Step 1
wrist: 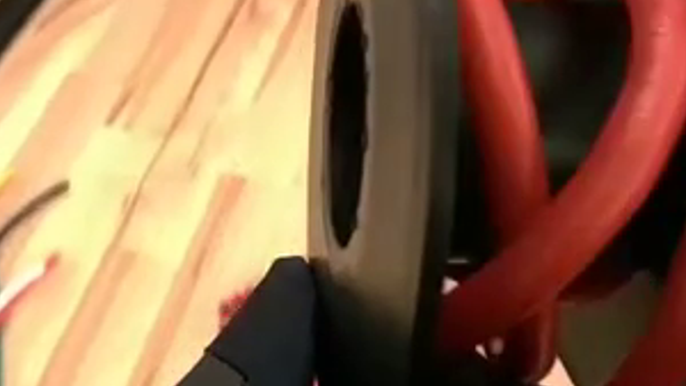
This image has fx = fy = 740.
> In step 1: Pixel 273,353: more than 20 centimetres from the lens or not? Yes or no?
No.
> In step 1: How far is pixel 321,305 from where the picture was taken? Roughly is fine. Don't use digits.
Nine centimetres.
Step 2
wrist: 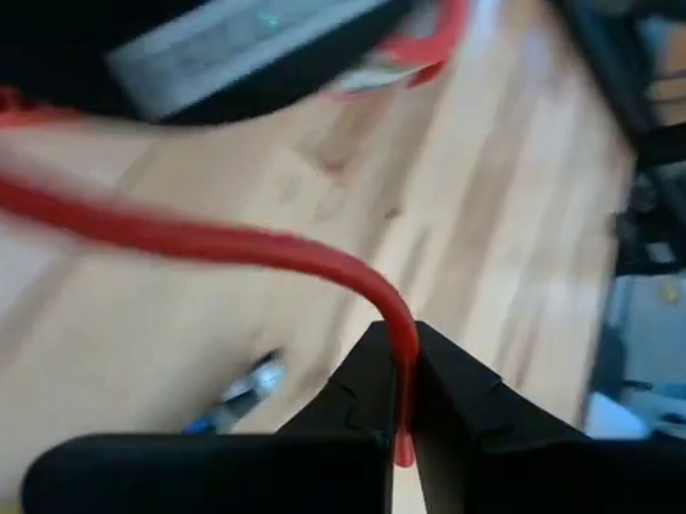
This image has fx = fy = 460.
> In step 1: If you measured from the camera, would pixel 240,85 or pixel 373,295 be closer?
Pixel 373,295.
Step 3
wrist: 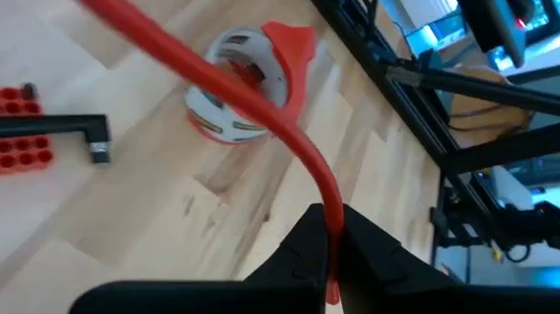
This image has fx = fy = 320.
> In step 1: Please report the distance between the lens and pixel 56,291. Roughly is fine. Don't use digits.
Thirty-nine centimetres.
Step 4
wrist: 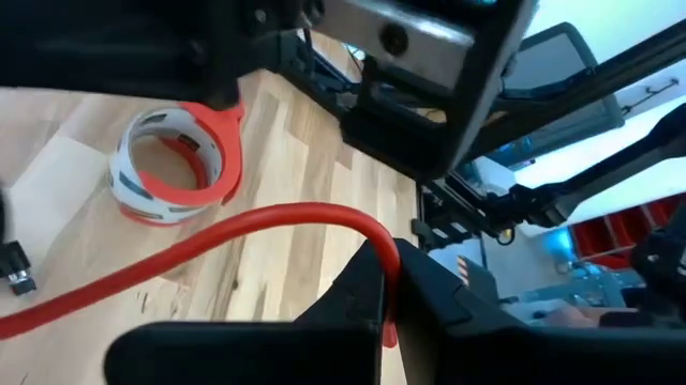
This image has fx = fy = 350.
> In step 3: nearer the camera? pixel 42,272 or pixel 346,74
Pixel 42,272.
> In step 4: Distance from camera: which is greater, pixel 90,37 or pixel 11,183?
Pixel 11,183.
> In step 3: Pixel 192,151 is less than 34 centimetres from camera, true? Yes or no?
Yes.
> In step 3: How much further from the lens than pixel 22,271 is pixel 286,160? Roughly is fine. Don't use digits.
Fifteen centimetres.
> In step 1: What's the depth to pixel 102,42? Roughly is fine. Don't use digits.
Fifty-one centimetres.
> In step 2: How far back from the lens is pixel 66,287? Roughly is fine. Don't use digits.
Seventeen centimetres.
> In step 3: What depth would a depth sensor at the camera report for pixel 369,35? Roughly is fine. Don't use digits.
Forty-five centimetres.
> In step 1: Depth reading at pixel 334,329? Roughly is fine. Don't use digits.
Nine centimetres.
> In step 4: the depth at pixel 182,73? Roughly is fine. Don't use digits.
Nine centimetres.
